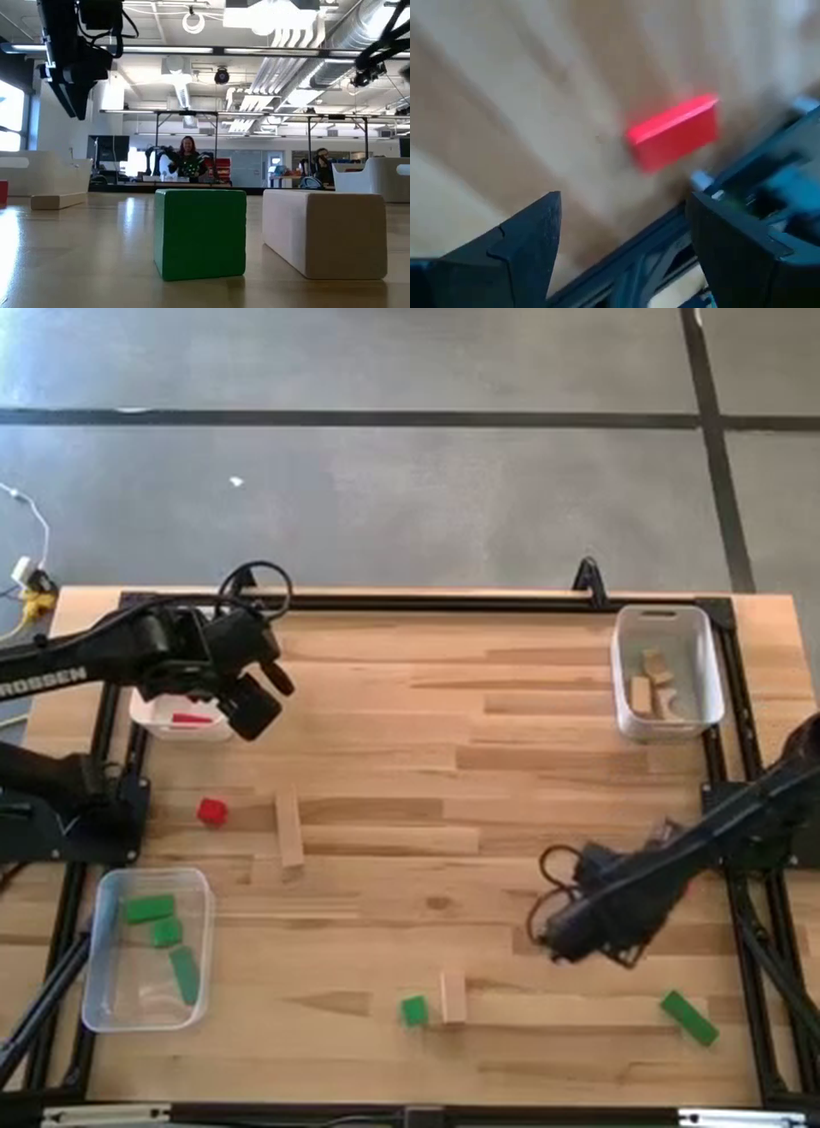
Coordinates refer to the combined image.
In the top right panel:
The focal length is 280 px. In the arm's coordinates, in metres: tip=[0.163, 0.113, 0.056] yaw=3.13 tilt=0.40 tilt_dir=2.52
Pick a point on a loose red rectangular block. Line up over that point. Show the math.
Loose red rectangular block: pixel (674, 131)
Spot straight below the gripper: (579, 121)
Offset right in the picture ≈ 0.060 m
Offset up in the picture ≈ -0.011 m
Picture right, in the arm's axes = (cos(yaw), sin(yaw)) = (cos(3.13), sin(3.13)) = (-1.000, 0.012)
Picture up, in the arm's axes = (-sin(yaw), cos(yaw)) = (-0.012, -1.000)
Move = offset right · picture right + offset up · picture up = 0.060 · (-1.000, 0.012) + (-0.011) · (-0.012, -1.000) = (-0.060, 0.012) m
Goal = tip + move = (0.163, 0.113) + (-0.060, 0.012) = (0.103, 0.125) m
Distance to move = √((-0.060)² + 0.012²) = 0.061 m
Already lined up (within 0.02 m)? 0.061 ≥ 0.02, so no
